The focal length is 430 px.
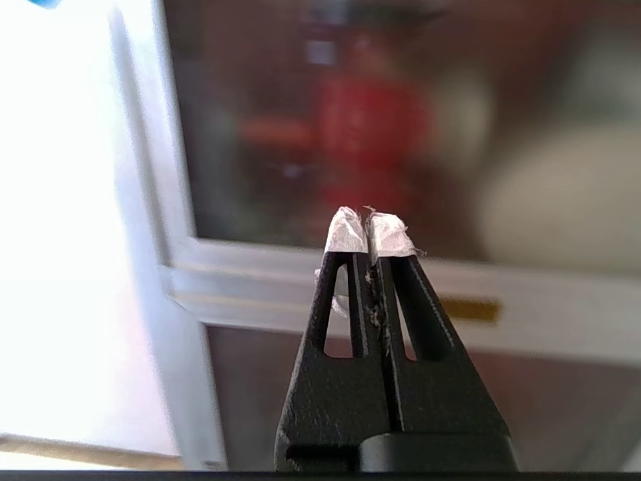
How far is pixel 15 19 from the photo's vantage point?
21.46 inches

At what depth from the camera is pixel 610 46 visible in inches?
12.76

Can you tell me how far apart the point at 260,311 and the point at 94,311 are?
1.634 ft

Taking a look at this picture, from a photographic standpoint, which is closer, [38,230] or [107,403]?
[38,230]

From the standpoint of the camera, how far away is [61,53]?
0.560m

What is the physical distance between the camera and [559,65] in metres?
0.333

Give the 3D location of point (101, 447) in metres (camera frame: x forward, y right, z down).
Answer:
(1.066, -0.544, 0.514)

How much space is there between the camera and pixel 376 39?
1.097 feet

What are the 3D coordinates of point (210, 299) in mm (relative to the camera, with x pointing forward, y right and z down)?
(468, -119, 64)

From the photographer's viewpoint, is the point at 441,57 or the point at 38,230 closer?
the point at 441,57

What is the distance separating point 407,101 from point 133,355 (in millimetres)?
763

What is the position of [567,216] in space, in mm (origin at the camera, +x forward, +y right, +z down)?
(393, 231, -22)

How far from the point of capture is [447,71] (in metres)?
0.342

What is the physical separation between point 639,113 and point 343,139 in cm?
24.8

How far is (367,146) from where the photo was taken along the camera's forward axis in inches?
14.92

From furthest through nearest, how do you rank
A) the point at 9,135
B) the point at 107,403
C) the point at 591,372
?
the point at 107,403, the point at 9,135, the point at 591,372

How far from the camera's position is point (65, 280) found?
0.777 meters

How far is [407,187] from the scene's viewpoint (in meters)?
0.395

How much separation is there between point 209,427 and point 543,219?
48.6 centimetres

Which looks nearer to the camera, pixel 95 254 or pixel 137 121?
pixel 137 121

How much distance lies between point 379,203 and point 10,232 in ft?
2.193

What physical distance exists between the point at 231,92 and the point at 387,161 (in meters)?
0.147

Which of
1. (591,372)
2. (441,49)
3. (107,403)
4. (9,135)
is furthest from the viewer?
(107,403)
